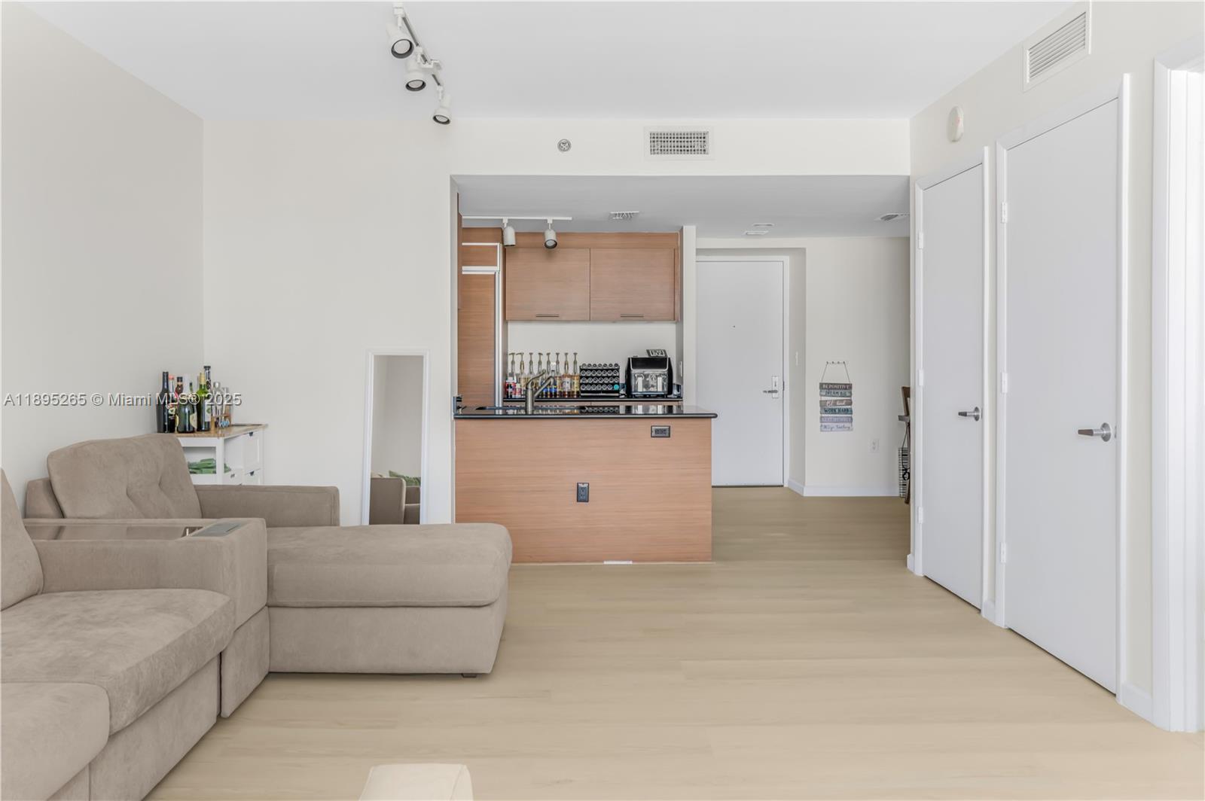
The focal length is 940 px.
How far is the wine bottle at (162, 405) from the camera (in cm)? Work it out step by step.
Endpoints: (163, 371), (162, 433)
True size ~ 33.4 cm
Size in the image = sqrt((163 - 162)**2 + (433 - 371)**2) = 62 px
Distance = focal length * true size / size in the image = 940 * 33.4 / 62 = 506.4 cm
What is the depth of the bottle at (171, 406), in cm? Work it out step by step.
Endpoints: (169, 373), (168, 432)
True size ~ 31.4 cm
Size in the image = sqrt((169 - 168)**2 + (432 - 373)**2) = 59 px
Distance = focal length * true size / size in the image = 940 * 31.4 / 59 = 500.3 cm
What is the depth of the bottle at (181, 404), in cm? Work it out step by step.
Endpoints: (182, 376), (182, 432)
True size ~ 30.4 cm
Size in the image = 432 - 376 = 56 px
Distance = focal length * true size / size in the image = 940 * 30.4 / 56 = 510.3 cm
